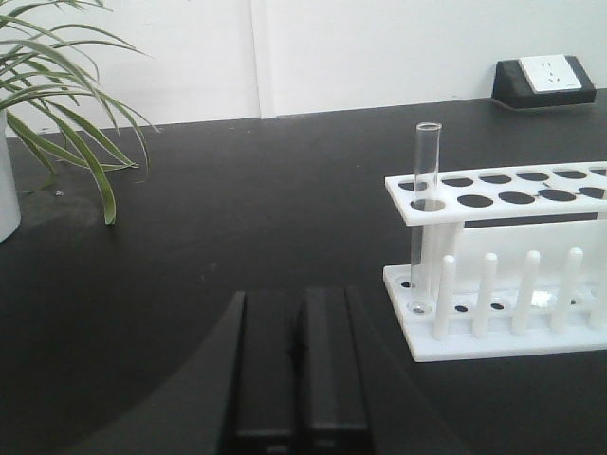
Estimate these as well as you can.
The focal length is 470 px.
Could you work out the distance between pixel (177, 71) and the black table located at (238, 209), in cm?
39.7
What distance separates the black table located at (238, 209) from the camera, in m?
0.540
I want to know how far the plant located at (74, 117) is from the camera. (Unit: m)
0.624
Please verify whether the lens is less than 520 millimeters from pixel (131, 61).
No.
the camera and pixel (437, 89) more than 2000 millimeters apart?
No.
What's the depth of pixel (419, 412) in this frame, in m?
0.071
